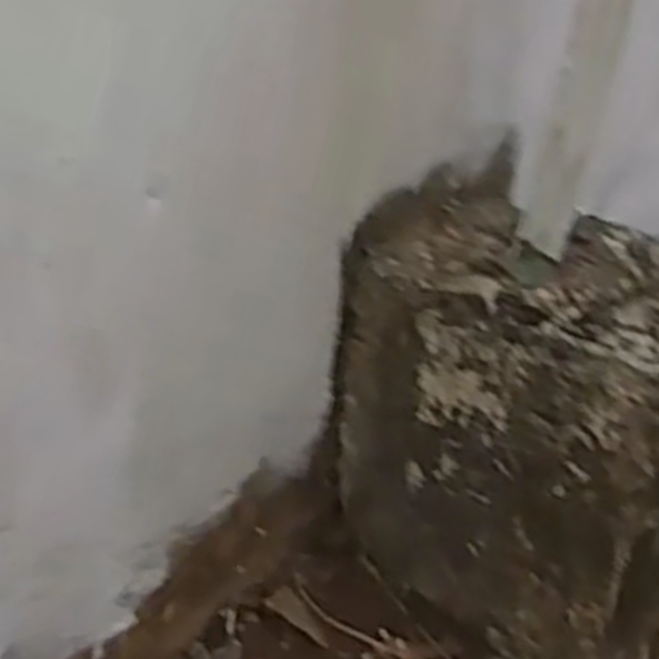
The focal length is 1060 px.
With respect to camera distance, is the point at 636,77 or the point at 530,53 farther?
the point at 636,77

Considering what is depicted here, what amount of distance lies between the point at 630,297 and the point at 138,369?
0.364 meters

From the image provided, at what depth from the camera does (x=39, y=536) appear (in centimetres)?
70.4

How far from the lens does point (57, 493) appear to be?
699 mm

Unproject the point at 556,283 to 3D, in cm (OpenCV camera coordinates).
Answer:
(17.2, -3.5, 79.9)

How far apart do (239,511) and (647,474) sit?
33.7 cm

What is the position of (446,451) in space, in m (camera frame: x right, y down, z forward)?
(0.094, 0.097, 0.844)

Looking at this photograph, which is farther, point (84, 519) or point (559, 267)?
point (559, 267)

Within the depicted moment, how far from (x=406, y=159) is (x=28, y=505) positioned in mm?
389

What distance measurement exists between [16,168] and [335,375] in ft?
1.291

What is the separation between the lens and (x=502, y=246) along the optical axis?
84.8 centimetres

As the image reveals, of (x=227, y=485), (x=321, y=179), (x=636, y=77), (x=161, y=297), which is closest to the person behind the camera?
(x=161, y=297)

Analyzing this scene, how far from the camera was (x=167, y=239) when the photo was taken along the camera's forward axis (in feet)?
2.197

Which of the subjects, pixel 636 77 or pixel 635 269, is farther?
pixel 636 77

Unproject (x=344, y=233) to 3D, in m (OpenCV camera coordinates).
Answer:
(0.012, -0.074, 0.814)

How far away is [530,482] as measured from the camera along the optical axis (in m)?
0.780

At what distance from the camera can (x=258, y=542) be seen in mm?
939

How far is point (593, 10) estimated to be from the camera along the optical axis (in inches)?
29.01

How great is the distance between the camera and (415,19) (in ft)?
2.497

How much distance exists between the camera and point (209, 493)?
0.829 metres

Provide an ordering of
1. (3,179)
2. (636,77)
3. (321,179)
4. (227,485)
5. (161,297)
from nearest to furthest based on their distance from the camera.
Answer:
1. (3,179)
2. (161,297)
3. (321,179)
4. (227,485)
5. (636,77)

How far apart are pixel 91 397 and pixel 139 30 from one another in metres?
0.236

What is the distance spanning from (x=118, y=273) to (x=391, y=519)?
15.51 inches
